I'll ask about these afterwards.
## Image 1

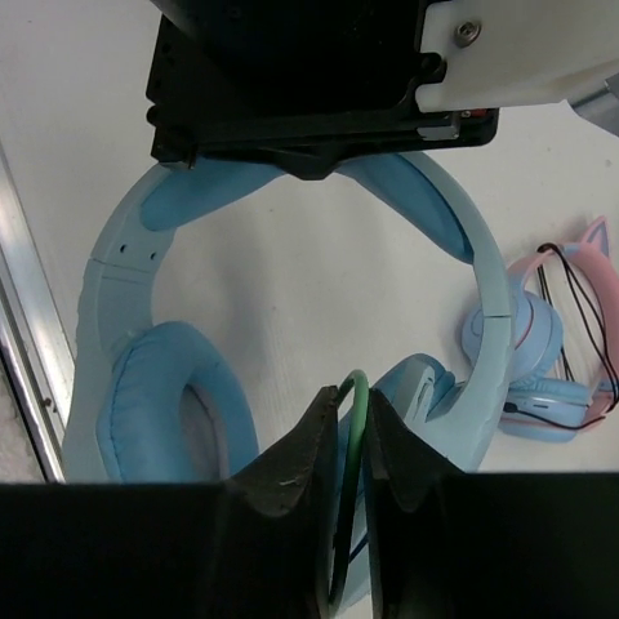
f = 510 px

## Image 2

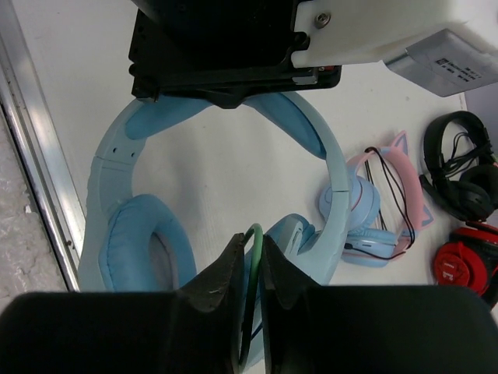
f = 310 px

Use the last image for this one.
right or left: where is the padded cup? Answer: left
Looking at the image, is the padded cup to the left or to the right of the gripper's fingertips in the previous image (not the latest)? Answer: left
